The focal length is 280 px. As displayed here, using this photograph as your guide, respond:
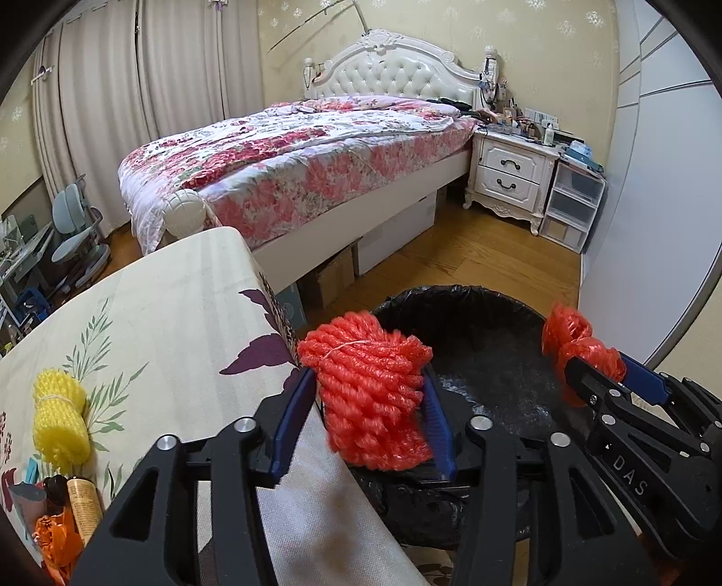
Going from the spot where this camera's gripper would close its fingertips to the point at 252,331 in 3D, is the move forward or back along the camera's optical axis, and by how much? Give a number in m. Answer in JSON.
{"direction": "forward", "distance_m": 0.062}

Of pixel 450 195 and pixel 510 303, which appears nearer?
pixel 510 303

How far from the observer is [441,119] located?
1167mm

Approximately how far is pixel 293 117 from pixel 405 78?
1.188 m

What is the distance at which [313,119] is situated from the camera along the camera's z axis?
101.2cm

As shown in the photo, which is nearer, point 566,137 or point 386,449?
point 386,449

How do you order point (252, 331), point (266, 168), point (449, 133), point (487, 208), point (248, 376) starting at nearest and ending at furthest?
1. point (248, 376)
2. point (252, 331)
3. point (266, 168)
4. point (449, 133)
5. point (487, 208)

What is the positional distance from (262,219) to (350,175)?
0.332 metres

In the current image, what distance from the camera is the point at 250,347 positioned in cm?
18.1

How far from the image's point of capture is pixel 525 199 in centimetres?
139.2

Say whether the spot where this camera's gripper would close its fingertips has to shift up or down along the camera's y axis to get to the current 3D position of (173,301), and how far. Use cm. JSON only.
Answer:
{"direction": "up", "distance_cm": 3.6}

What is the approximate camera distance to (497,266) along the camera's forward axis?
126.3cm

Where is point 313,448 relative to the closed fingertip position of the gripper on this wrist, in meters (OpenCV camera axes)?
(-0.027, 0.045, 0.004)

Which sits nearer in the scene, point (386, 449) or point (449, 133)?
point (386, 449)

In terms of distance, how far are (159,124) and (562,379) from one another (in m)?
3.107

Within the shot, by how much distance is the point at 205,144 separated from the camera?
91.9 centimetres

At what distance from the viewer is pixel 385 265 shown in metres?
1.286

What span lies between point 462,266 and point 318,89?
235.3 cm

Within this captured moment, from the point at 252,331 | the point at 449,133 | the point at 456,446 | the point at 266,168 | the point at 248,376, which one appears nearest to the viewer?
the point at 456,446

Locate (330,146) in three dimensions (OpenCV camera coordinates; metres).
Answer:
(-0.095, -0.461, 0.718)

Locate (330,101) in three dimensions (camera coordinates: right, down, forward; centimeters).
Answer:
(-20.8, -131.6, 145.0)

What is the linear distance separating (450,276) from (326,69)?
2.391m

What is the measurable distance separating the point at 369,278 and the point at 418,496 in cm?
106.3

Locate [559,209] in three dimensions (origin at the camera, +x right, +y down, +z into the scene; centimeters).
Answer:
(121.8, -57.9, 132.8)

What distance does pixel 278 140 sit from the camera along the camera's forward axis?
26.31 inches

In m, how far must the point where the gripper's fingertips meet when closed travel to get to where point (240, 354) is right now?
0.096

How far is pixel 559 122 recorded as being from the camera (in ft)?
4.022
